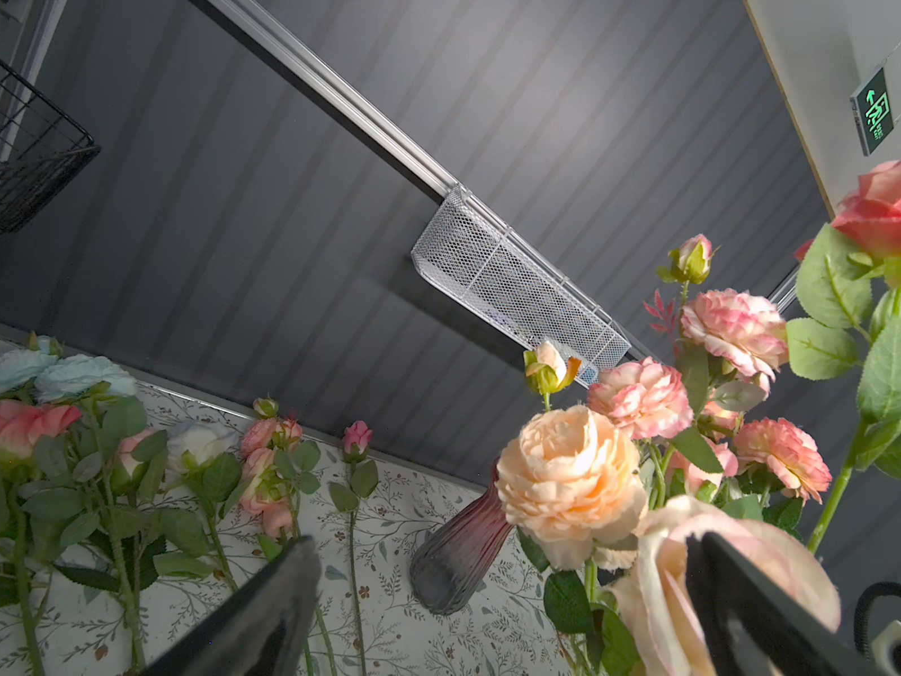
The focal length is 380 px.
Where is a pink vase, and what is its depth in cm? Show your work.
Pixel: (454, 557)
Edges: (446, 523), (492, 563)
Span in the image = √((492 - 446)² + (563 - 523)²) = 61 px
Physical span ≈ 8.3 cm
Distance = focal length × physical span / span in the image = 380 × 8.3 / 61 = 51.7 cm
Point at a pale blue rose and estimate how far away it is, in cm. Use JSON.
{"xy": [79, 372], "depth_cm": 39.7}
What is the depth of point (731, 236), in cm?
78.8
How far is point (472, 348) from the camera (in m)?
0.722
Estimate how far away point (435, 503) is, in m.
0.727
